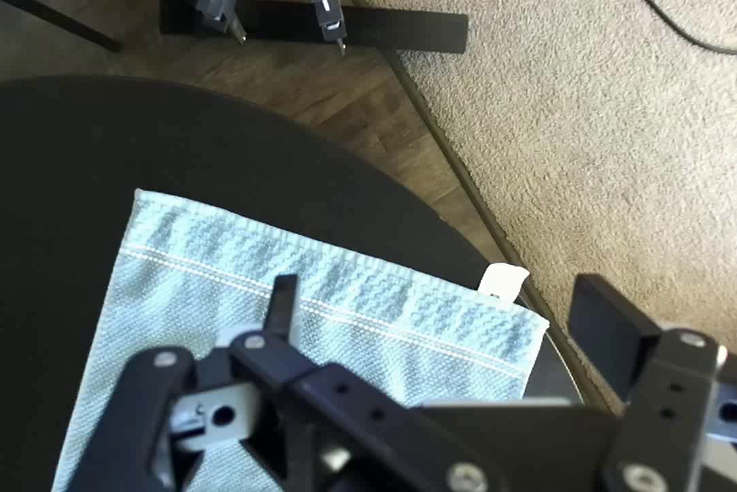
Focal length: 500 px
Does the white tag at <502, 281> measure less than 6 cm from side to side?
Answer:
Yes.
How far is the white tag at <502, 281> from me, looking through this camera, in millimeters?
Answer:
I'd say 465 mm.
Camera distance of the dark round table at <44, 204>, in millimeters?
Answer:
I'd say 465 mm.
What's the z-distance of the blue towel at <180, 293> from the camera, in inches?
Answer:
It's 18.6 in away.
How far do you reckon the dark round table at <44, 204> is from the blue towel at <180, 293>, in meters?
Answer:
Estimated: 0.150 m.
